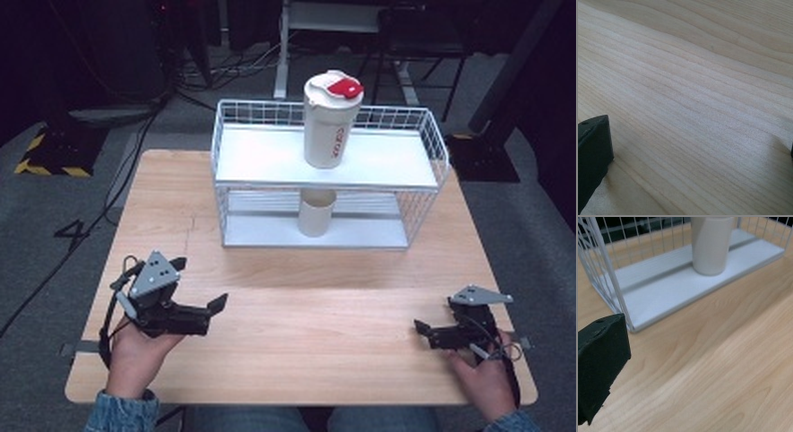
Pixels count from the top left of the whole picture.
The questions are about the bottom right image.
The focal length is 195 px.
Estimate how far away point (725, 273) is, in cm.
37.6
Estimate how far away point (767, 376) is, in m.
0.25
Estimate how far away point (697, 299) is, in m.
0.34
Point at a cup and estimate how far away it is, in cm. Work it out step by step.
Position in the image: (710, 244)
Opposite edges: (692, 246), (728, 246)
Apparent span = 728 - 692 = 36 px
Physical span ≈ 6.3 cm
Depth = focal length · physical span / apparent span = 195 · 6.3 / 36 = 34.1 cm
